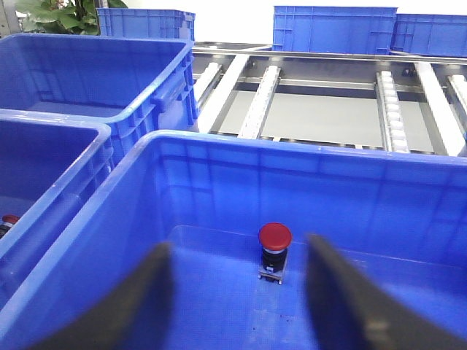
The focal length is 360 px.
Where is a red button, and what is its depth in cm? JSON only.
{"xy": [274, 233], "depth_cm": 42.4}
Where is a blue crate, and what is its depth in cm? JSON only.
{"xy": [303, 28], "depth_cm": 136.7}
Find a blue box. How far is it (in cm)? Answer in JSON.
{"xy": [117, 22], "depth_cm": 164.5}
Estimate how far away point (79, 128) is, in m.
0.471
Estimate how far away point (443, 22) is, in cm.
154.2
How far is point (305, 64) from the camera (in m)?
1.039
